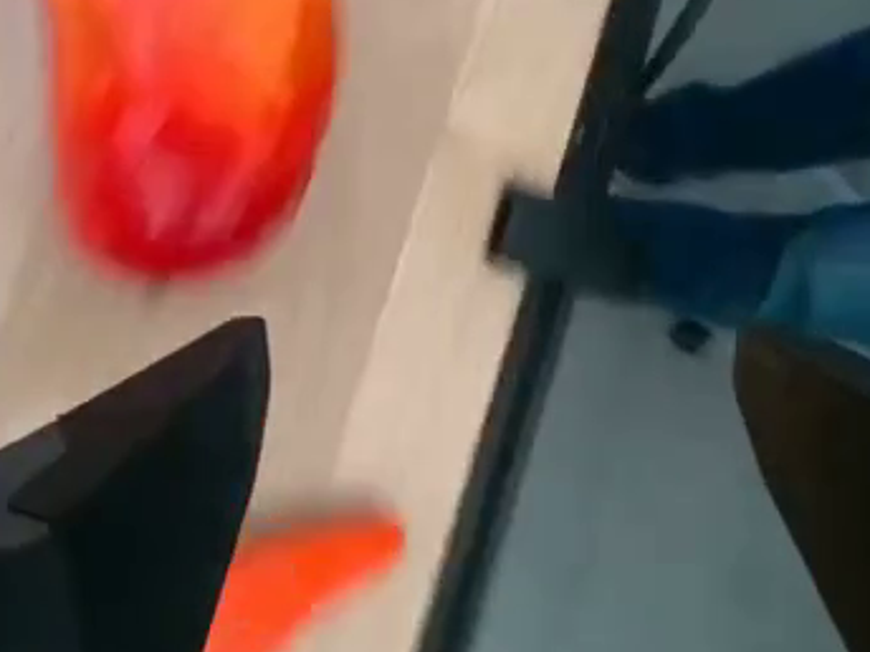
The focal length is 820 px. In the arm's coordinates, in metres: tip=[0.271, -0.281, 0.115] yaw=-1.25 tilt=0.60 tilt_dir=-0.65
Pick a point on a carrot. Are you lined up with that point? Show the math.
Carrot: pixel (299, 577)
Spot straight below the gripper: (238, 283)
Gap right in the image ≈ 0.009 m
Gap up in the image ≈ -0.071 m
Image right, in the arm's axes = (cos(yaw), sin(yaw)) = (cos(-1.25), sin(-1.25)) = (0.315, -0.949)
Image up, in the arm's axes = (-sin(yaw), cos(yaw)) = (0.949, 0.315)
Move = gap right × image right + gap up × image up = 0.009 × (0.315, -0.949) + (-0.071) × (0.949, 0.315) = (-0.065, -0.031) m
Target = tip + move = (0.271, -0.281) + (-0.065, -0.031) = (0.206, -0.312) m
Length of the move = √((-0.065)² + (-0.031)²) = 0.072 m
Lined up (within 0.02 m)? 0.072 ≥ 0.02, so no
